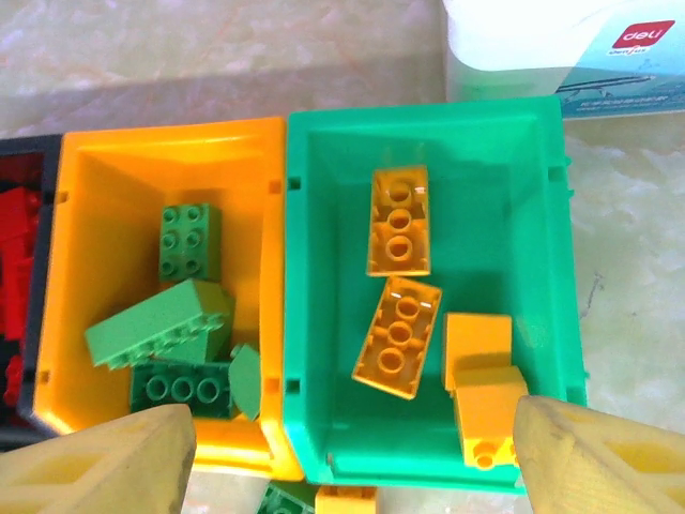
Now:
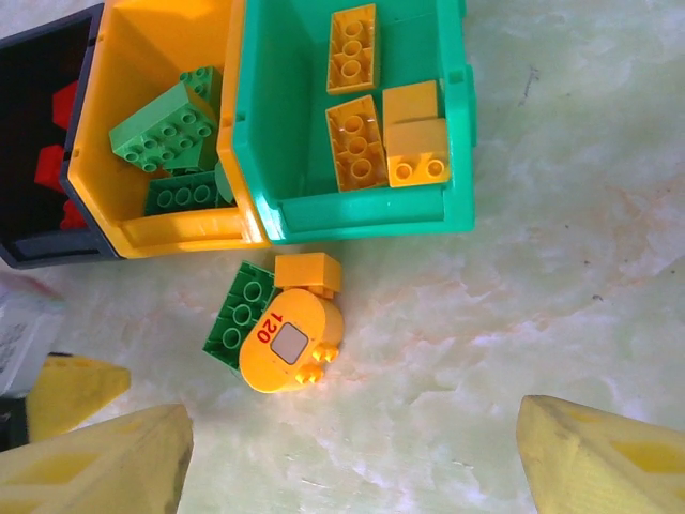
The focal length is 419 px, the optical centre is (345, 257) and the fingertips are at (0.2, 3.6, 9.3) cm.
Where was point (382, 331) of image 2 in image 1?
out of view
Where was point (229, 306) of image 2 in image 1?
out of view
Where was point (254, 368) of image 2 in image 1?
out of view
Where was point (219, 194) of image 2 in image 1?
[233, 400]
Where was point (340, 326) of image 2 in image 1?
out of view
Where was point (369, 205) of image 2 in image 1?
[431, 466]
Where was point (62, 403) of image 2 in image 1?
out of view
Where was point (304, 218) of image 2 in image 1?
[352, 468]
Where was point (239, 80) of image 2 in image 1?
[286, 328]
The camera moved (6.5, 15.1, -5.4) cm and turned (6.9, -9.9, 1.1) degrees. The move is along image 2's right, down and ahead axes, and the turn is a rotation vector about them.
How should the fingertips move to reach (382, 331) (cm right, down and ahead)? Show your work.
Same point in image 1: out of view, so can't triangulate
Depth ≈ 25.2 cm
Right of the camera = (x − centre x) × depth ÷ focal length = (382 − 345) × 25.2 ÷ 419 = 2.2 cm
Down from the camera = (y − centre y) × depth ÷ focal length = (331 − 257) × 25.2 ÷ 419 = 4.5 cm
Offset = (right, down, depth) − fingertips = (2.2, 4.5, 25.2) − (0.2, 3.6, 9.3) = (2.0, 0.9, 15.9) cm
Is that point where the fingertips would close? no
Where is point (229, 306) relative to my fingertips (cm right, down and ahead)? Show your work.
Same point in image 1: out of view, so can't triangulate
Depth ≈ 27.1 cm
Right of the camera = (x − centre x) × depth ÷ focal length = (229 − 345) × 27.1 ÷ 419 = -7.5 cm
Down from the camera = (y − centre y) × depth ÷ focal length = (306 − 257) × 27.1 ÷ 419 = 3.2 cm
Offset = (right, down, depth) − fingertips = (-7.5, 3.2, 27.1) − (0.2, 3.6, 9.3) = (-7.7, -0.4, 17.8) cm
Is that point where the fingertips would close? no
